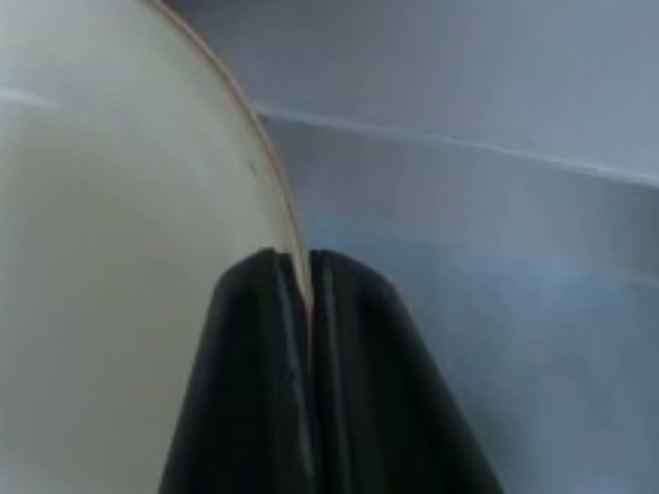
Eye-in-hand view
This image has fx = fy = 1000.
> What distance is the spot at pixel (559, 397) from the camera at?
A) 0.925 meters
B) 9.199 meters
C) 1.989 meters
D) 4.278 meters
A
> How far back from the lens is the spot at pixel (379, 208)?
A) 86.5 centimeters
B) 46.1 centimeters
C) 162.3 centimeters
A
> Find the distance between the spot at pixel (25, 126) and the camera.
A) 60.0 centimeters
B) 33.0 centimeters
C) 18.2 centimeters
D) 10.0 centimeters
C
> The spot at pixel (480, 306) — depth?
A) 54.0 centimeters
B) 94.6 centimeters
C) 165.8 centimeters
B
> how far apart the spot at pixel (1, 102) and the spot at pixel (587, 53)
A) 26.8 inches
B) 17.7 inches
B
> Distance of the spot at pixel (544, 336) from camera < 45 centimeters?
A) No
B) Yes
A
